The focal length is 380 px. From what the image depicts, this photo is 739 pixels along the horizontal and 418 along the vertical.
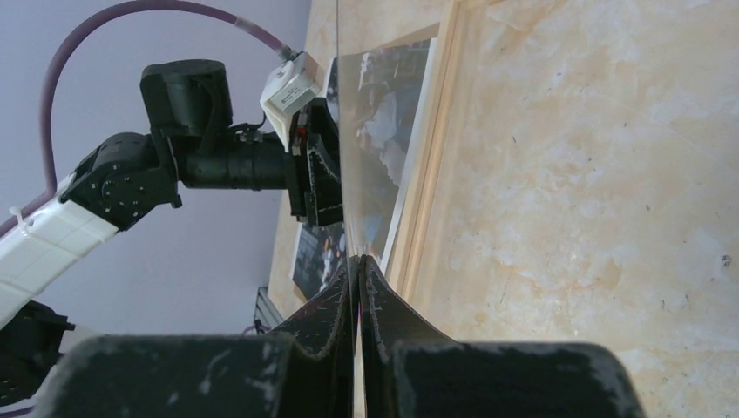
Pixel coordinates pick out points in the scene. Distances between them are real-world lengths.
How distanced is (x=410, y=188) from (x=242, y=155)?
0.574 ft

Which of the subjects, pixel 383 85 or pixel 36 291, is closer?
pixel 36 291

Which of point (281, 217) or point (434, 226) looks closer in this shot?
point (434, 226)

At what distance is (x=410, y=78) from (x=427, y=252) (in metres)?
0.203

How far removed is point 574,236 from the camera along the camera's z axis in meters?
0.254

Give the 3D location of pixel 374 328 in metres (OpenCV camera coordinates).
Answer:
(0.001, 0.025, 0.080)

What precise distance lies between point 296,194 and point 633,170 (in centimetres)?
26.5

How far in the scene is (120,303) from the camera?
0.759m

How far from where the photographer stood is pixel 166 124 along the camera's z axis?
1.049 feet

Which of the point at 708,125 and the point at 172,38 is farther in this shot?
the point at 172,38

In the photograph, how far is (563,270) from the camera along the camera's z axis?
259mm

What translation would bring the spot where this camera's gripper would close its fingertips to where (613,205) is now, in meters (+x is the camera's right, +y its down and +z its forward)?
(0.157, -0.024, 0.086)

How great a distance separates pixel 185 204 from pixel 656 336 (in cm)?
79.8

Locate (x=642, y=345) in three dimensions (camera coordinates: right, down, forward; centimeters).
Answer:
(15.6, 7.7, 21.3)

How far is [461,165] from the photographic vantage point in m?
0.355

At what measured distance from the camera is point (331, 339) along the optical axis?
7.2 cm

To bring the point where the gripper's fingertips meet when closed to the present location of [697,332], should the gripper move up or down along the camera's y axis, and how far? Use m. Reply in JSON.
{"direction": "down", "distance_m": 0.042}

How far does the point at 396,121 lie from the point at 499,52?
149 mm

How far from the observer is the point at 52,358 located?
404mm

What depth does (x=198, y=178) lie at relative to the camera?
35.3 cm

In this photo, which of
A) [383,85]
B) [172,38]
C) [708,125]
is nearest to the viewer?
[708,125]

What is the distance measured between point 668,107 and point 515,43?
138mm

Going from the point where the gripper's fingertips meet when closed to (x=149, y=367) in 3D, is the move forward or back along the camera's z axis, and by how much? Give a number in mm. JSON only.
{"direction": "back", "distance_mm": 117}

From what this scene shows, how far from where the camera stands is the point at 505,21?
32.5 cm

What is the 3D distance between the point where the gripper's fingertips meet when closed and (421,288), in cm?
25.2

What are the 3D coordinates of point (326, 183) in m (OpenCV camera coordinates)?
(-0.041, -0.027, 0.356)

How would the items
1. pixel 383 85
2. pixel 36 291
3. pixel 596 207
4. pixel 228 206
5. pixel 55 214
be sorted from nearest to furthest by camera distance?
pixel 596 207 → pixel 55 214 → pixel 36 291 → pixel 383 85 → pixel 228 206
